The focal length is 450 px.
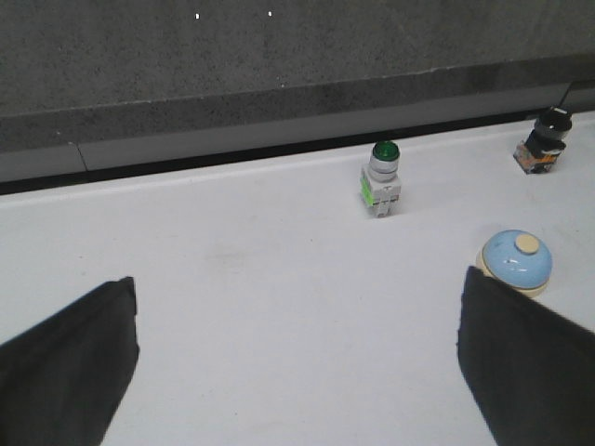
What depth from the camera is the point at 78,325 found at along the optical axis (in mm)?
76

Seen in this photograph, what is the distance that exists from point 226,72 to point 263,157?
0.10 meters

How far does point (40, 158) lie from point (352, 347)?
34.9cm

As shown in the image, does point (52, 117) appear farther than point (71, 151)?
No

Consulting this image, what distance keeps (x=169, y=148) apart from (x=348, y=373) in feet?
0.94

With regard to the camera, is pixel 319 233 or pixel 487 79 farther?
pixel 487 79

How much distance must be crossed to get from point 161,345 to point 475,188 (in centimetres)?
35.8

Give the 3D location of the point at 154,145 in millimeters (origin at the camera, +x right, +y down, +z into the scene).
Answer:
(-149, -59, 475)

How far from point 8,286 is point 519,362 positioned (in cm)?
43.4

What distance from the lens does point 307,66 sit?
1.575 feet

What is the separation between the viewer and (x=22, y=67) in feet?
1.50

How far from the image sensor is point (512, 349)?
0.08 metres

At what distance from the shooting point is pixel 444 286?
0.42m

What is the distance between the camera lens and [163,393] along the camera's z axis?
34.5cm

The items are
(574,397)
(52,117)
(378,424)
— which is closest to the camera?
(574,397)

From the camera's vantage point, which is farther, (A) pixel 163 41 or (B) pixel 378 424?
(A) pixel 163 41

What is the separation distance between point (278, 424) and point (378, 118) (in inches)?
13.28

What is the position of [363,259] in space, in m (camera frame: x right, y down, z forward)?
(0.062, 0.055, 0.434)

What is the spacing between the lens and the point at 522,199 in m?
0.49

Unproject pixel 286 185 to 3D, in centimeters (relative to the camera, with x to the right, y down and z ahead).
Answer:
(-1.2, -1.9, 49.7)

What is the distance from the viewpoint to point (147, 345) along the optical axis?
37.0 cm

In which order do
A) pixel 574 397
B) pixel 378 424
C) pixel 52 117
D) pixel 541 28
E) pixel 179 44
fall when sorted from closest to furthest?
pixel 574 397, pixel 378 424, pixel 52 117, pixel 179 44, pixel 541 28

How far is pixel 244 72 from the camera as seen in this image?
0.47 meters
